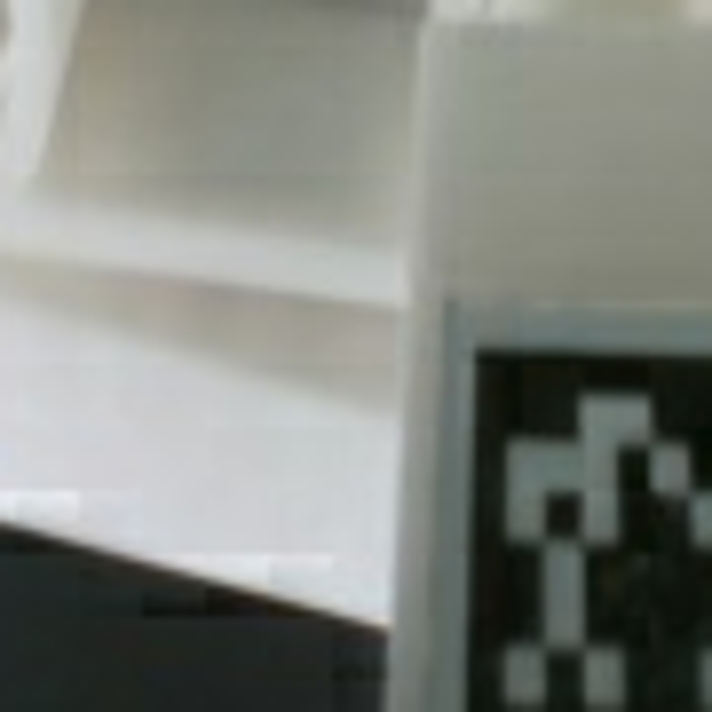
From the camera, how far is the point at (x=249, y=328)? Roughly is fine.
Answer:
Maybe 0.14 m.
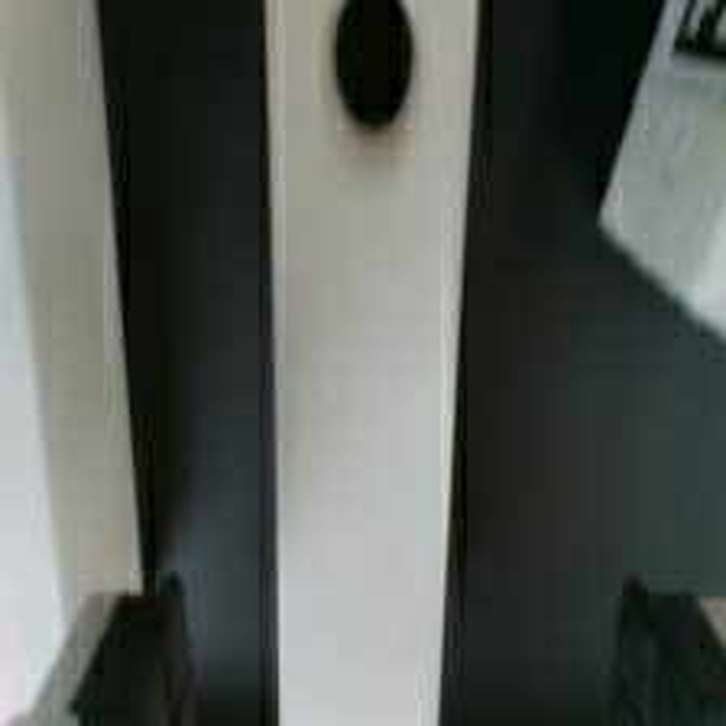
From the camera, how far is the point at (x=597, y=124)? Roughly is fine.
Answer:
Maybe 0.10 m.
